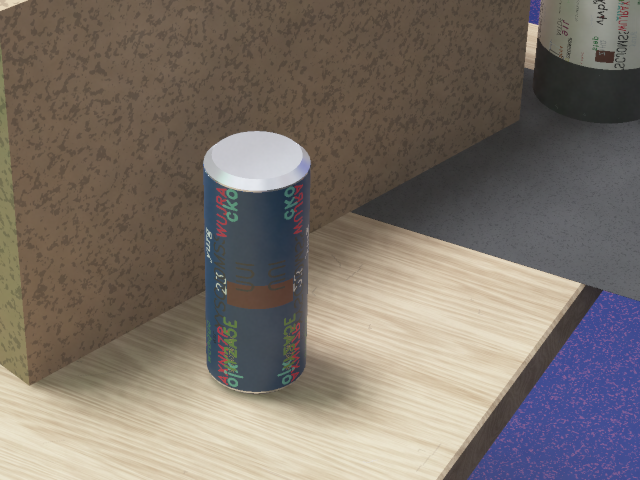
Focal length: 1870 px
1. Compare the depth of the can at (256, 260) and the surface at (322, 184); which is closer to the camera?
Comparing the can at (256, 260) and the surface at (322, 184), the smaller distance from the camera belongs to the can at (256, 260).
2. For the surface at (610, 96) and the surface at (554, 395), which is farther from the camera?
Between the surface at (610, 96) and the surface at (554, 395), the one lying at greater depth is the surface at (554, 395).
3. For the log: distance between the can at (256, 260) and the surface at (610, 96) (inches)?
The real-world distance between the can at (256, 260) and the surface at (610, 96) is approximately 14.5 inches.
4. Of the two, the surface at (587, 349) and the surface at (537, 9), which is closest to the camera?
From the camera's viewpoint, the closer of the surface at (587, 349) and the surface at (537, 9) is the surface at (587, 349).
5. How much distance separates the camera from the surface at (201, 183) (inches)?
The depth of the surface at (201, 183) is 39.9 inches.
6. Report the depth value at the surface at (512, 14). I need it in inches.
Looking through the camera, the surface at (512, 14) is about 45.7 inches away.
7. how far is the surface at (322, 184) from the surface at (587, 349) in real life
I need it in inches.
The surface at (322, 184) lies at a distance from the surface at (587, 349) of about 38.8 inches.
